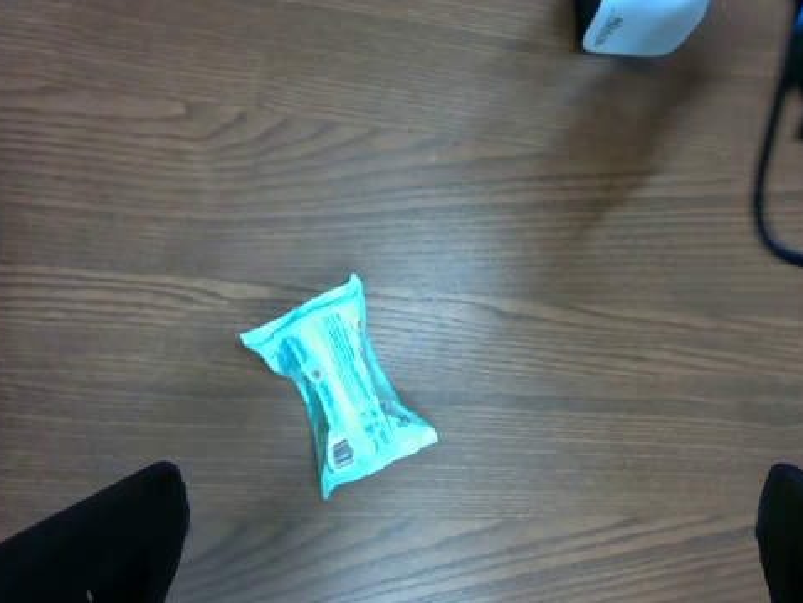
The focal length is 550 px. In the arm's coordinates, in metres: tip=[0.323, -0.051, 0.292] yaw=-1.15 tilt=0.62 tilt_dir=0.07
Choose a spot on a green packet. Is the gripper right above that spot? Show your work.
Green packet: pixel (314, 348)
Spot straight below the gripper: (363, 400)
Gap right in the picture ~ -0.031 m
Gap up in the picture ~ 0.033 m
Picture right, in the arm's axes = (cos(yaw), sin(yaw)) = (cos(-1.15), sin(-1.15)) = (0.408, -0.913)
Picture up, in the arm's axes = (-sin(yaw), cos(yaw)) = (0.913, 0.408)
Move = gap right * picture right + gap up * picture up = -0.031 * (0.408, -0.913) + 0.033 * (0.913, 0.408) = (0.017, 0.042) m
Target = tip + move = (0.323, -0.051) + (0.017, 0.042) = (0.340, -0.009) m
Distance to move = sqrt(0.017**2 + 0.042**2) = 0.045 m
Lined up (within 0.02 m)? 0.045 >= 0.02, so no
